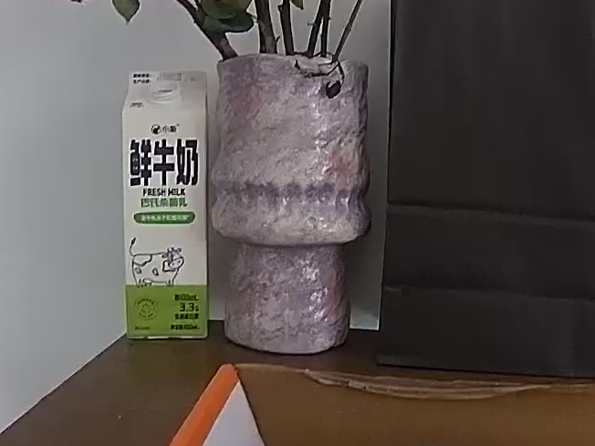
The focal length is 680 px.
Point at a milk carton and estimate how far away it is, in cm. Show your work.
Location: (166, 206)
Endpoints: (166, 70), (166, 338)
Size in the image = 338 − 70 = 268 px
Physical size ≈ 23.8 cm
Depth = focal length × physical size / size in the image = 680 × 23.8 / 268 = 60.4 cm
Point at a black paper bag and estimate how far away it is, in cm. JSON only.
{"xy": [543, 174], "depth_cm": 49.5}
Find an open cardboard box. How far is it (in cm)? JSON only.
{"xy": [511, 430], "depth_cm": 31.8}
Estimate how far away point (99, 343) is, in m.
0.723
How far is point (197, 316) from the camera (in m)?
0.596
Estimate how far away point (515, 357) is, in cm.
52.5
